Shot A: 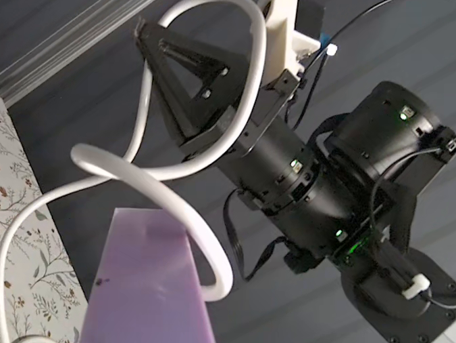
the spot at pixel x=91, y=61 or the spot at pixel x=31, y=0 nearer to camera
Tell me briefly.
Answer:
The spot at pixel x=31, y=0 is closer to the camera.
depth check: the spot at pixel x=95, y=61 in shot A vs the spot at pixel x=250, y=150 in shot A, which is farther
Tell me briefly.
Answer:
The spot at pixel x=95, y=61 in shot A lies farther out.
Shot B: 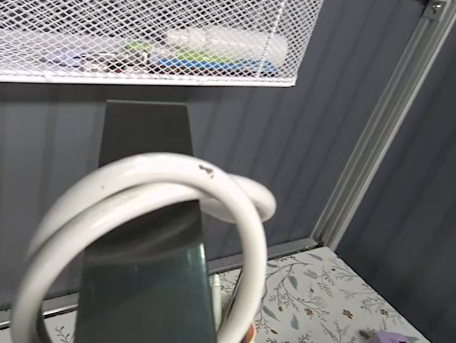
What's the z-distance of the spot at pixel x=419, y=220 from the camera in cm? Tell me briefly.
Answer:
I'd say 84.0 cm.
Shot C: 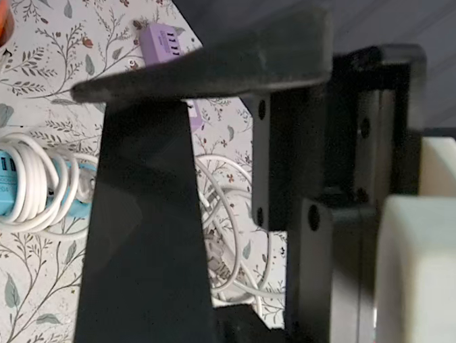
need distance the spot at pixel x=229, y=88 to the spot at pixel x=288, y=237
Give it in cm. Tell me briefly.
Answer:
I'd say 5.7 cm.
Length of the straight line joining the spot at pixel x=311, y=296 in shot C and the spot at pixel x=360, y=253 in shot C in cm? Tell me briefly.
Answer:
It's about 2.0 cm.
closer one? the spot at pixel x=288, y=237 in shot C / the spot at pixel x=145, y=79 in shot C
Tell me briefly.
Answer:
Going with the spot at pixel x=145, y=79 in shot C.
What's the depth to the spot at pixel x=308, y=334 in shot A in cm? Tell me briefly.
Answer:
I'd estimate 66.8 cm.
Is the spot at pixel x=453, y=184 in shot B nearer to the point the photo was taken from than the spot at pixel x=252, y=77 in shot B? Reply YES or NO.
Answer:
NO
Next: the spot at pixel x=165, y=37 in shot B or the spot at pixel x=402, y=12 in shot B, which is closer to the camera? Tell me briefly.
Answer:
Pretty sure it's the spot at pixel x=165, y=37 in shot B.
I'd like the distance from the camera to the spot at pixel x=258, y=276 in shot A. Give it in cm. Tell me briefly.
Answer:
Close to 68.2 cm.
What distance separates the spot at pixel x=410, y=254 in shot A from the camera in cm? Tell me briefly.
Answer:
Depth: 34.9 cm.
